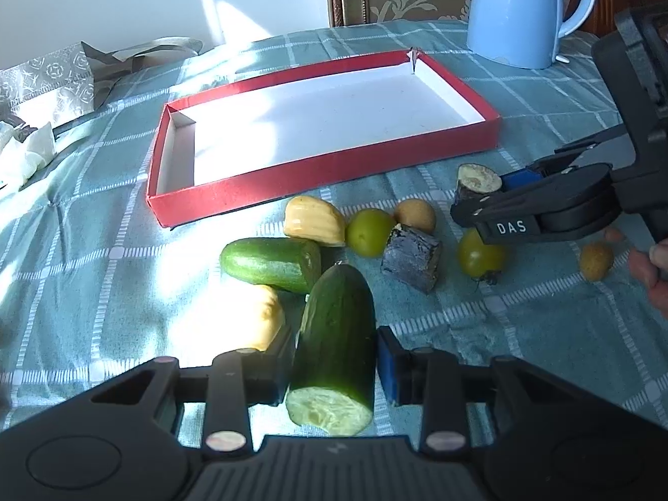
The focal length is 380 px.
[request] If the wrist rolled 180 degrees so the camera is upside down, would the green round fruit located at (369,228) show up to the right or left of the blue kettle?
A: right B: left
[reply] A
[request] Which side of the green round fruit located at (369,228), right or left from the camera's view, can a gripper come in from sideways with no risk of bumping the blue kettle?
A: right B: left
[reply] B
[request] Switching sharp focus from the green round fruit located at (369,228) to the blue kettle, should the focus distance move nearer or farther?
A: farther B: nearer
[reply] A
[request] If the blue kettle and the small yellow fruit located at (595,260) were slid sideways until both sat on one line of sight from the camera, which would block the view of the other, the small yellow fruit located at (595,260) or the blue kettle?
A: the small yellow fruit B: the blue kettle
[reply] A
